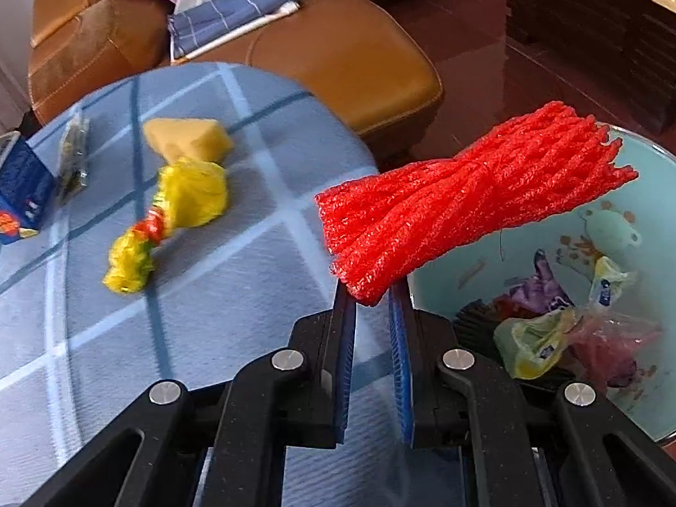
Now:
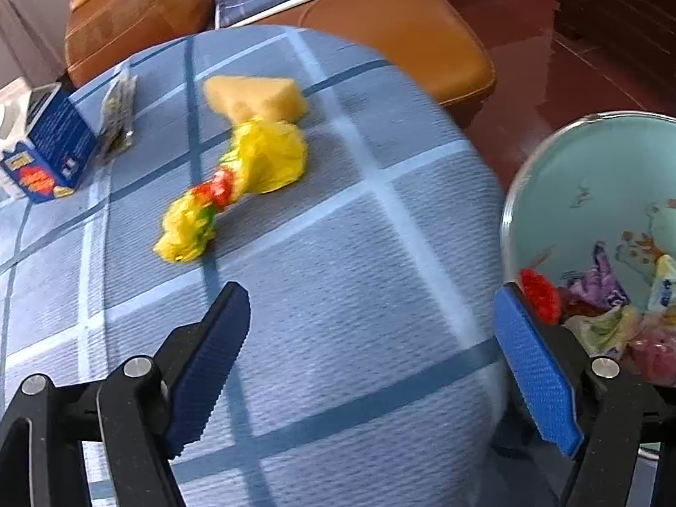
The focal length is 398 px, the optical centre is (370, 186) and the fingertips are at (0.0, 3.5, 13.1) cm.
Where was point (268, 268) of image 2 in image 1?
[198, 295]
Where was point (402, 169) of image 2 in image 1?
[311, 198]
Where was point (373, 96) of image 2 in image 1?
[291, 128]
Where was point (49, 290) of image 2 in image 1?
[20, 323]
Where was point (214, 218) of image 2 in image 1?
[151, 252]
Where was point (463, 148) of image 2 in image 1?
[369, 173]
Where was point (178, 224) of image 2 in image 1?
[121, 259]
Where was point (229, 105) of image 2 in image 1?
[163, 147]
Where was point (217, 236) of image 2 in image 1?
[157, 268]
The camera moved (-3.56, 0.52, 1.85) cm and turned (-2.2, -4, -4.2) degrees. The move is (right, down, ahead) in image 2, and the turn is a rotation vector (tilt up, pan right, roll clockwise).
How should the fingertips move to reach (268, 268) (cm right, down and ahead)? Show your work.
Same point in image 1: (198, 295)
Lens distortion: too large to triangulate
Depth by eye: about 19.7 cm
Right of the camera: about -5.3 cm
Down from the camera: about 4.2 cm
Offset = (right, down, depth) - fingertips = (-5.3, 4.2, 19.7) - (0.0, 3.5, 13.1) = (-5.3, 0.7, 6.6) cm
Would the fingertips close on that exact spot? no
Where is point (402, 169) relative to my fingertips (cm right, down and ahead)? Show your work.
Same point in image 1: (311, 198)
Lens distortion: small
Corrected for the turn = (311, 198) rotated by (2.2, 4, 4.2) degrees = (339, 179)
Disparity in x = 339 - 402 = -63 px
Pixels from centre = 339 - 370 = -31 px
Depth = (focal length * move right - pixels from centre * move ahead) / disparity = (398 * (-3.56) - (-31) * 1.85) / (-63) = (-1416.88 - (-57.35)) / (-63) = -1359.53 / (-63) = 21.6 cm
Right of the camera = (x - centre x) * depth / focal length = (402 - 370) * 21.6 / 398 = 1.7 cm
Down from the camera = (y - centre y) * depth / focal length = (169 - 186) * 21.6 / 398 = -0.9 cm
Offset = (right, down, depth) - fingertips = (1.7, -0.9, 21.6) - (0.0, 3.5, 13.1) = (1.7, -4.4, 8.5) cm
Would the fingertips close on that exact spot? no
